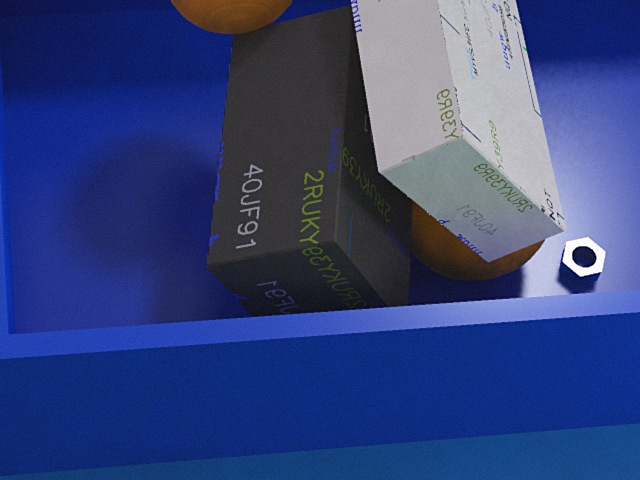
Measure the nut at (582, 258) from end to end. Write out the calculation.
Actual size ≈ 2.4 cm
Edge pixels: (577, 284), (586, 238)
Size in the image = sqrt((586 - 577)^2 + (284 - 238)^2) = 47 px
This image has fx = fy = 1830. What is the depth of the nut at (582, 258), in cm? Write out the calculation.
Depth = focal length * actual size / size in the image = 1830 * 2.4 / 47 = 93.4 cm
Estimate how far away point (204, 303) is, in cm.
86.5
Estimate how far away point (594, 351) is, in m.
0.780
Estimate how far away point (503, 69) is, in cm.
80.0
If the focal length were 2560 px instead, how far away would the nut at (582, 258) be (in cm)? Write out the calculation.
Depth = focal length * actual size / size in the image = 2560 * 2.4 / 47 = 130.7 cm
